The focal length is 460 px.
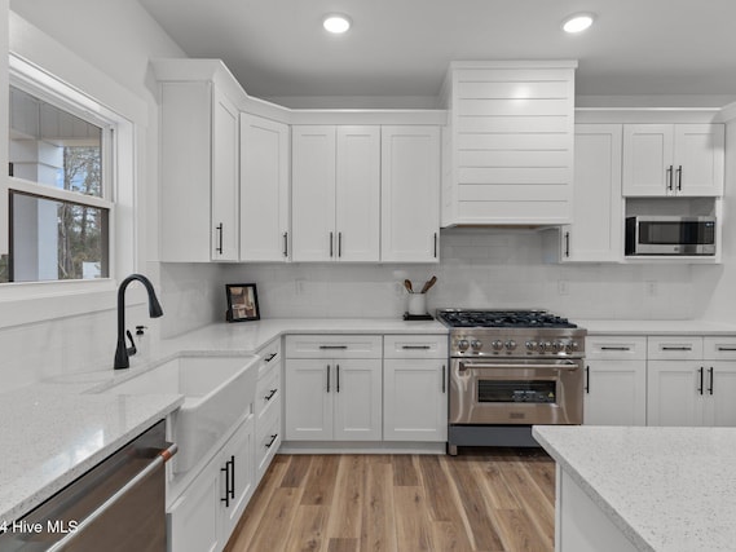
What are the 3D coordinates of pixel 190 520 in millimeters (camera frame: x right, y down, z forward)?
(-617, 852, 1601)

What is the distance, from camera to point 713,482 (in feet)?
2.80

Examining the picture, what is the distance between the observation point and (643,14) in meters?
2.56

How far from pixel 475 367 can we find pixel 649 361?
1.23 m

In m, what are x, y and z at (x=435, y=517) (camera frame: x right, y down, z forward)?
(0.35, 1.27, 2.39)

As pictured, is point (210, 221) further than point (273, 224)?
No

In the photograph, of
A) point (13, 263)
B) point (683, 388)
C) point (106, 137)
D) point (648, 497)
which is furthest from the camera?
point (683, 388)

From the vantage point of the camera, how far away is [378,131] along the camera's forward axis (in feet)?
11.1

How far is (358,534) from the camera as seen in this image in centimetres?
225

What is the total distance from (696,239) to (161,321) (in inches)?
146

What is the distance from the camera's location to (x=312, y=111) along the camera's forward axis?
340 cm

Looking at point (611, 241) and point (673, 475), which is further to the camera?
point (611, 241)

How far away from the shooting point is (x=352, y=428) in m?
3.18

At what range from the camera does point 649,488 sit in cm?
84

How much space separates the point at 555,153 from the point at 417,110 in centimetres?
105

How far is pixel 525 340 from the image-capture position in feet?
10.1

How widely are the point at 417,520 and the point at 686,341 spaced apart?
88.8 inches

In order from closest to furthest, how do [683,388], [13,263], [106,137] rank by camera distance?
[13,263] < [106,137] < [683,388]

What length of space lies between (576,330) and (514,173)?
1.16m

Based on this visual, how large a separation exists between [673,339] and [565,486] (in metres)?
2.68

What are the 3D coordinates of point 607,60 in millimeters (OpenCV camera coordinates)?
(1648, -1487, 3127)

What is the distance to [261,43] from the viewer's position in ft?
9.64

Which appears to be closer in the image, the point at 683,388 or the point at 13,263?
the point at 13,263
